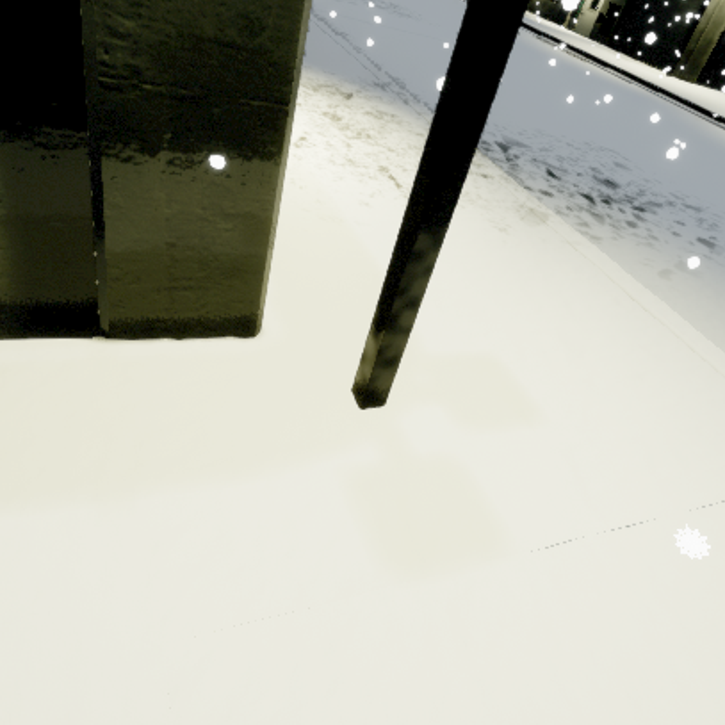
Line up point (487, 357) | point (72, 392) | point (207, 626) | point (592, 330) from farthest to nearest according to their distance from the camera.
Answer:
point (592, 330) > point (487, 357) > point (72, 392) > point (207, 626)

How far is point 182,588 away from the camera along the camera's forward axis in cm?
247

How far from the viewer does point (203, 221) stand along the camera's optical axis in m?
3.29

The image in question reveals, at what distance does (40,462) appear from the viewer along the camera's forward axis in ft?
9.20

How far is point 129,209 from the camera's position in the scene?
3.10 metres

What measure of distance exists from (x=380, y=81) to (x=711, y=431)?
921 centimetres

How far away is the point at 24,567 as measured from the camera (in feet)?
7.85

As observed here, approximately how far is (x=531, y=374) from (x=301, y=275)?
2017 millimetres

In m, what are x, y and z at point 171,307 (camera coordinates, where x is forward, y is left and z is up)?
(3.58, 1.17, 0.34)

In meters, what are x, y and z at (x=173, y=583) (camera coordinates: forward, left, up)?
(2.48, 0.81, -0.96)

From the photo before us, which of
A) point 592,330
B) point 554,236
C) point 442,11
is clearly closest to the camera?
point 592,330

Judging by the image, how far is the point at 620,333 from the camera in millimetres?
5294

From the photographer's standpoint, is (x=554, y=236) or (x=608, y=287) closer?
(x=608, y=287)

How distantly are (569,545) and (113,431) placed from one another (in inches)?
101

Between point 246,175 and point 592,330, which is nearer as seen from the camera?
point 246,175

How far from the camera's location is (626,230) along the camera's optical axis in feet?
28.1

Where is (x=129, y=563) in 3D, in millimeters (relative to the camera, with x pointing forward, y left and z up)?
(2510, 1012, -880)

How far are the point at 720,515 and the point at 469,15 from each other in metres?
3.36

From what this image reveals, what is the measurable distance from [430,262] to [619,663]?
7.22 feet

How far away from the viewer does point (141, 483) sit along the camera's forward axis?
112 inches

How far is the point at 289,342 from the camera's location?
13.1ft

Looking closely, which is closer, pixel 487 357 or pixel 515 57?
pixel 487 357

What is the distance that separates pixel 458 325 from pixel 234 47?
2678 mm
